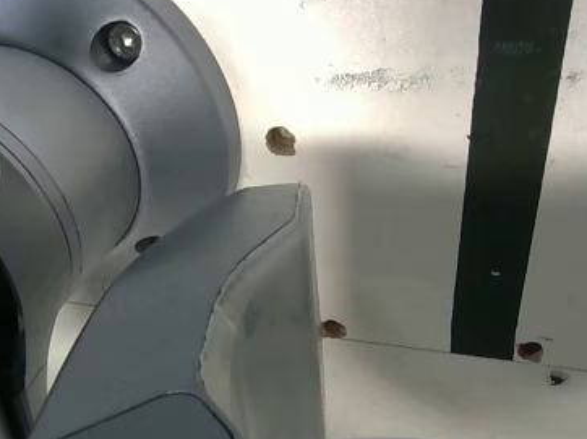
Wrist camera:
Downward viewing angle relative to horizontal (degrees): 55
